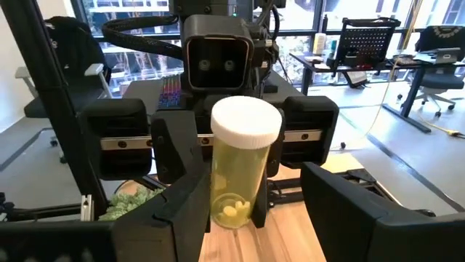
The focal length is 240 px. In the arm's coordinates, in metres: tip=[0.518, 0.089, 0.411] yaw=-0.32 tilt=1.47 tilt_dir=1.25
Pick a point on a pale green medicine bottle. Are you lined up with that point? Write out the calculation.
Pale green medicine bottle: at (245, 117)
Going straight down, the gripper lands at: (260, 171)
Gap right in the image: about -0.007 m
Gap up in the image: about -0.004 m
Image right, in the arm's axes = (cos(yaw), sin(yaw)) = (cos(-0.32), sin(-0.32)) = (0.949, -0.315)
Image up, in the arm's axes = (-sin(yaw), cos(yaw)) = (0.315, 0.949)
Move = gap right * image right + gap up * image up = -0.007 * (0.949, -0.315) + (-0.004) * (0.315, 0.949) = (-0.008, -0.002) m
Goal = tip + move = (0.518, 0.089) + (-0.008, -0.002) = (0.510, 0.087) m
Distance to move = sqrt((-0.008)^2 + (-0.002)^2) = 0.008 m
Lined up (within 0.02 m)? 0.008 < 0.02, so yes
